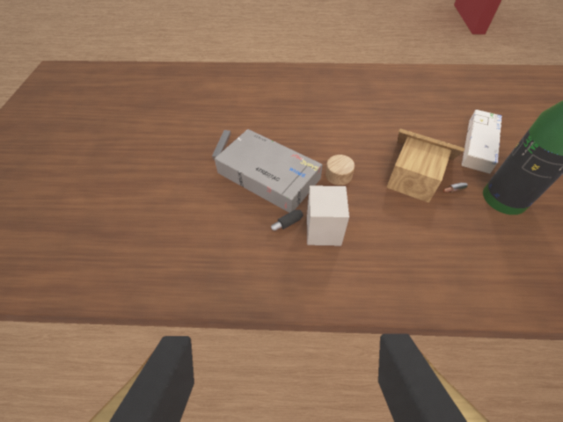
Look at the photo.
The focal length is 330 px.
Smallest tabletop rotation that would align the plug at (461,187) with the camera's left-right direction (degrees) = 16
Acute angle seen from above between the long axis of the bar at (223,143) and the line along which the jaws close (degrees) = 78
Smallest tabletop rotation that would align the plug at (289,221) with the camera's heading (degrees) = 57
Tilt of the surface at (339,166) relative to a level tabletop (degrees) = 0
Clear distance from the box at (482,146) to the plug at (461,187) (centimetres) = 4.1
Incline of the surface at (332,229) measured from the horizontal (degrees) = 90
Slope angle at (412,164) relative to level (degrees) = 0
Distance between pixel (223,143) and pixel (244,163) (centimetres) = 8.1
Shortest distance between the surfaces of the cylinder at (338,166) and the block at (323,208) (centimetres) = 5.5
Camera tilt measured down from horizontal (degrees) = 54
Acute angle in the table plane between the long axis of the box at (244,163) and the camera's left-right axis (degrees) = 35
